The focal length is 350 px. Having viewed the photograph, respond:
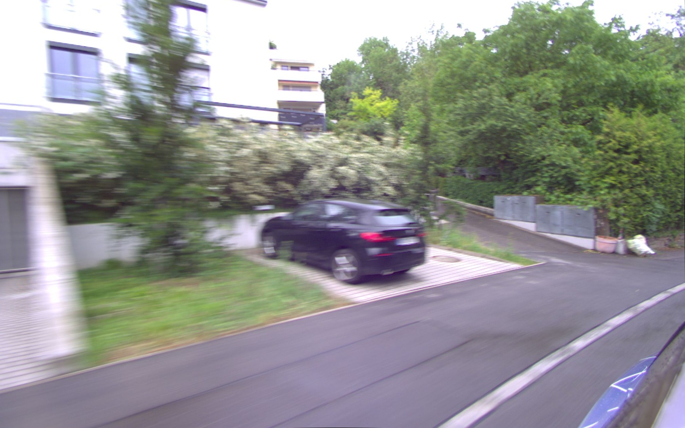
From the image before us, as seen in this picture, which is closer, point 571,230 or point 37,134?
point 37,134

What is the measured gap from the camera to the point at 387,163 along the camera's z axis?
13.6m

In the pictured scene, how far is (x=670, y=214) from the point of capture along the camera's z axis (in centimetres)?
1293

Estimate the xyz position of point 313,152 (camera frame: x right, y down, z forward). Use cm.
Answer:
(-74, -166, 1062)

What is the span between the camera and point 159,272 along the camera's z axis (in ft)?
22.4

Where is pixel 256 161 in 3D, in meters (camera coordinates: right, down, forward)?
(-2.30, -1.32, 10.04)

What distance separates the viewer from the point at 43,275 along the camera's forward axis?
3949 millimetres

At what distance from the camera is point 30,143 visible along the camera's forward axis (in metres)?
6.92

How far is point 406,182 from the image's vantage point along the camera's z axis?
12.2 metres

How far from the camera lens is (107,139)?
21.4ft

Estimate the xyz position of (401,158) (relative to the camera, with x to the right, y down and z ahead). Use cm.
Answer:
(222, -174, 1232)

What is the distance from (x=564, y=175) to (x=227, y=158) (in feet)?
41.7

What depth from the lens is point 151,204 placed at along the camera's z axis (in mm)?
6787

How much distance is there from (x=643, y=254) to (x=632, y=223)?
0.99 meters

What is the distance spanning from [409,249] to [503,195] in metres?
14.2

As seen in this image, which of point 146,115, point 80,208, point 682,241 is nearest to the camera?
point 146,115

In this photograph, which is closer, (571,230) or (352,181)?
(352,181)

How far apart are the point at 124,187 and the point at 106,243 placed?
182 centimetres

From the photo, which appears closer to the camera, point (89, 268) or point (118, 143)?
point (118, 143)

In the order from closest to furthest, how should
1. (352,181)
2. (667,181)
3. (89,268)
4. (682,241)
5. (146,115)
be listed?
1. (146,115)
2. (89,268)
3. (352,181)
4. (667,181)
5. (682,241)

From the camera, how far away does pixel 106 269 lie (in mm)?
7189

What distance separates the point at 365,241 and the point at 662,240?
13.3 metres

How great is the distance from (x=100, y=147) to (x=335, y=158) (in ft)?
19.8
